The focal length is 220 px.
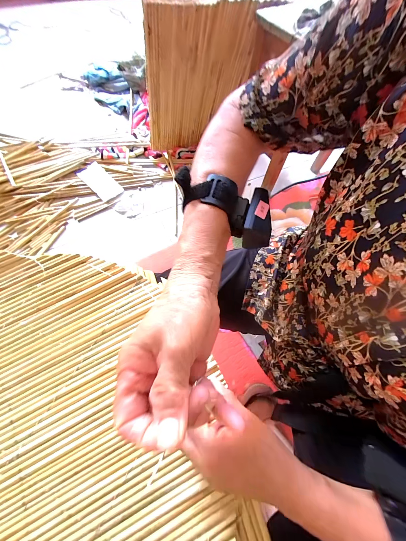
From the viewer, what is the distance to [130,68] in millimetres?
1022

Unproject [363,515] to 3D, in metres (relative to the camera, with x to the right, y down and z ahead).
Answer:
(0.137, 0.210, 0.186)

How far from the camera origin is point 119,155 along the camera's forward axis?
0.900 metres

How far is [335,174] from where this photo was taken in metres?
0.221

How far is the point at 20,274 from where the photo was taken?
1.223 ft

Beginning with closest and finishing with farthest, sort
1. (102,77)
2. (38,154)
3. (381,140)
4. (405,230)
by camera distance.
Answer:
(405,230) → (381,140) → (38,154) → (102,77)

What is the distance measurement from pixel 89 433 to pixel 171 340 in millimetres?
254

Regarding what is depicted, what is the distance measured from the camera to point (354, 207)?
19.3 cm

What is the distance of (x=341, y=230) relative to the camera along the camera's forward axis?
20.6cm

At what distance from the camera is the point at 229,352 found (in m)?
0.618

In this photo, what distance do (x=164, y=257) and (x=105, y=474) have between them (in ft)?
1.739

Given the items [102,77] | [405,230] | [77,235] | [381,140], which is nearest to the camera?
[405,230]

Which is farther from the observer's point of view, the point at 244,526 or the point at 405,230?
the point at 244,526

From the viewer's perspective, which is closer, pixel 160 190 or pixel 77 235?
pixel 77 235

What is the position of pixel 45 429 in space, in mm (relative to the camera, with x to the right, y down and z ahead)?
(-214, 217, 295)

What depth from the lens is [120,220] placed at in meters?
0.795

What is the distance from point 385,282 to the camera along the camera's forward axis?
16.5 centimetres

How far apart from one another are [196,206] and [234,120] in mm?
115

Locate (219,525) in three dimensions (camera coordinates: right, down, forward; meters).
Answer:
(0.019, 0.296, 0.252)

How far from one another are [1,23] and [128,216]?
1.478 meters

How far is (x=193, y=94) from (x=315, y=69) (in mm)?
737

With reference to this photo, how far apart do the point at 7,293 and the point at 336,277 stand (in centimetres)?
48.4

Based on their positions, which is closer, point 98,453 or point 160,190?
point 98,453
